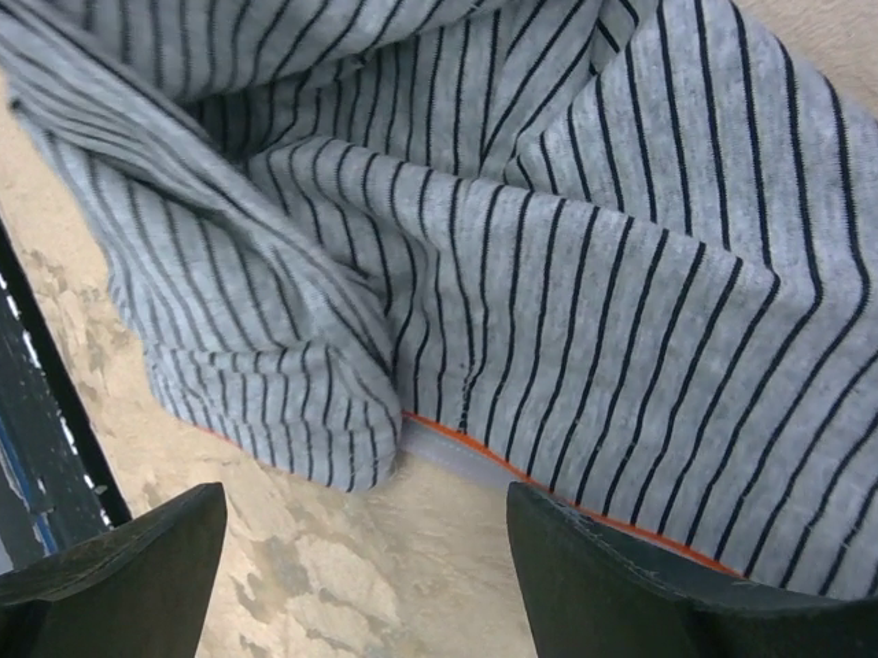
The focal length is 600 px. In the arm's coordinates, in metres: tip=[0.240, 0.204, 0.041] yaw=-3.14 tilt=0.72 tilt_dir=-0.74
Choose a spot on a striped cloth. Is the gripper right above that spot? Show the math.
Striped cloth: pixel (532, 220)
Where the gripper would land: (422, 435)
Gap right in the picture ≈ 0.033 m
Gap up in the picture ≈ 0.064 m
Picture right, in the arm's axes = (cos(yaw), sin(yaw)) = (cos(-3.14), sin(-3.14)) = (-1.000, -0.002)
Picture up, in the arm's axes = (-sin(yaw), cos(yaw)) = (0.002, -1.000)
Move = gap right · picture right + gap up · picture up = 0.033 · (-1.000, -0.002) + 0.064 · (0.002, -1.000) = (-0.033, -0.064) m
New position = tip + move = (0.240, 0.204) + (-0.033, -0.064) = (0.207, 0.140) m
Length of the move = √((-0.033)² + (-0.064)²) = 0.072 m
Lined up (within 0.02 m)? 0.072 ≥ 0.02, so no
